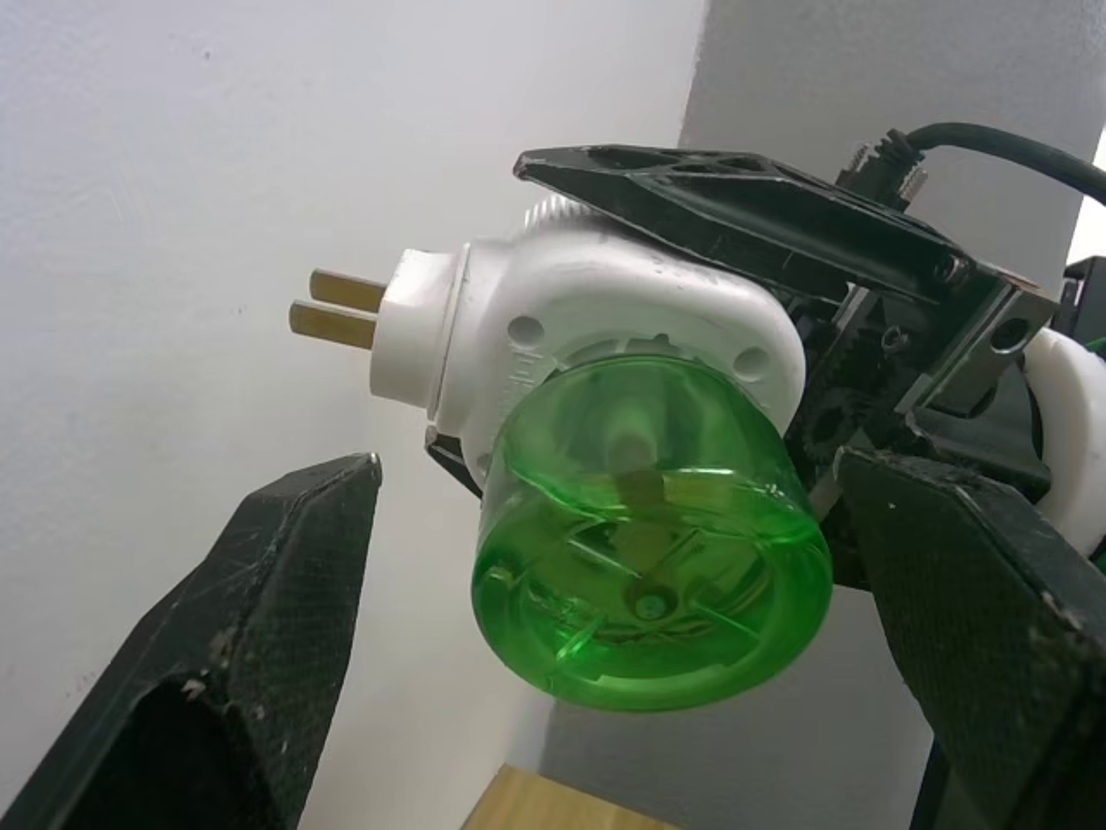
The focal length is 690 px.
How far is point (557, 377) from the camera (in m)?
0.099
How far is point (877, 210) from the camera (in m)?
0.101
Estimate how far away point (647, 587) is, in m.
0.089
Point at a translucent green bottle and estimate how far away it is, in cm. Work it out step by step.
Pixel: (654, 578)
Endpoints: (651, 357), (651, 709)
Span in the image = 709 − 357 = 352 px
True span ≈ 4.8 cm
Depth = focal length × true span ÷ span in the image = 690 × 4.8 ÷ 352 = 9.4 cm
